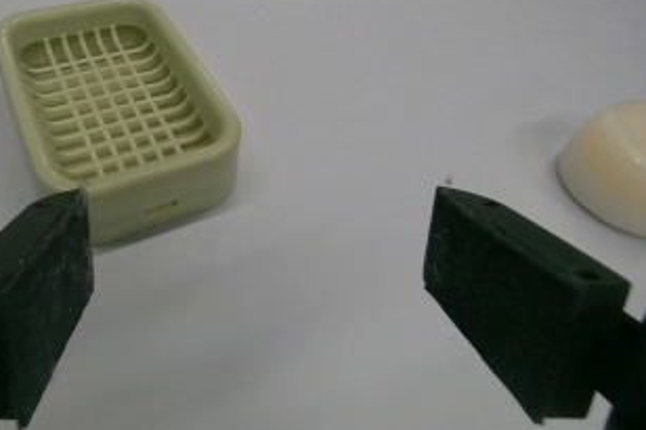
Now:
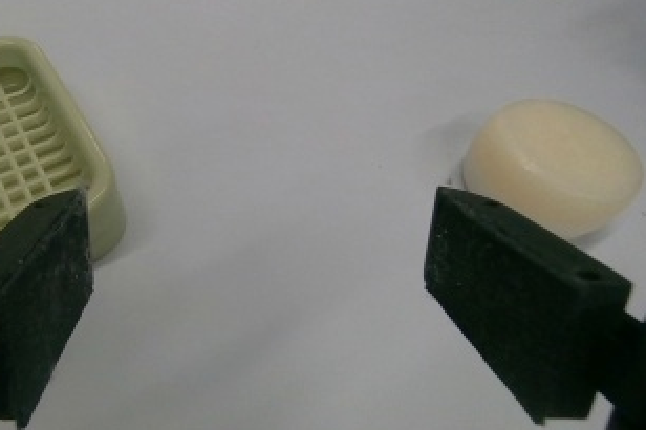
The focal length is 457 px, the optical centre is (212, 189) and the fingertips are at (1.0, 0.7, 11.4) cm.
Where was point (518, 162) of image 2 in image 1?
[629, 156]
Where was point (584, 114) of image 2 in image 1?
out of view
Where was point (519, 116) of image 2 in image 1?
[627, 114]
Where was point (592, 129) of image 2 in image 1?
out of view
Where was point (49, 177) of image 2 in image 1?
[170, 126]
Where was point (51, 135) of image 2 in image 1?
[170, 90]
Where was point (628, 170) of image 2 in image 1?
out of view
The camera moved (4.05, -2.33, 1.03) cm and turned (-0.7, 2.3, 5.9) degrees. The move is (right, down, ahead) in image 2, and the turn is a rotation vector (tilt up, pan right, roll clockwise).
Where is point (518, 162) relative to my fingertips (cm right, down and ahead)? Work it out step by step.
In image 1: (629, 156)
Lens distortion: small
Without the rotation = (629, 156) rotated by (0.7, -2.3, -5.9) degrees = (592, 111)
Disparity in x = 592 - 518 = 74 px
Pixels from centre = 592 - 212 = 380 px
Depth = (focal length * move right - pixels from centre * move ahead) / disparity = (457 * 4.05 - 380 * 1.03) / 74 = (1850.85 - 391.4) / 74 = 1459.45 / 74 = 19.7 cm
Right of the camera = (x - centre x) * depth / focal length = (518 - 212) * 19.7 / 457 = 13.2 cm
Down from the camera = (y - centre y) * depth / focal length = (162 - 189) * 19.7 / 457 = -1.2 cm
From the fingertips = (right, down, depth) - fingertips = (13.2, -1.2, 19.7) - (1.0, 0.7, 11.4) = (12.2, -1.9, 8.3) cm
Between the fingers? no
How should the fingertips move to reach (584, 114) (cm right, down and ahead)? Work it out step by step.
In image 1: out of view, so can't triangulate
Depth ~ 21.2 cm
Right of the camera ~ 17.5 cm
Down from the camera ~ -3.5 cm
From the fingertips = (right, down, depth) - fingertips = (17.5, -3.5, 21.2) - (1.0, 0.7, 11.4) = (16.5, -4.2, 9.8) cm
Between the fingers? no
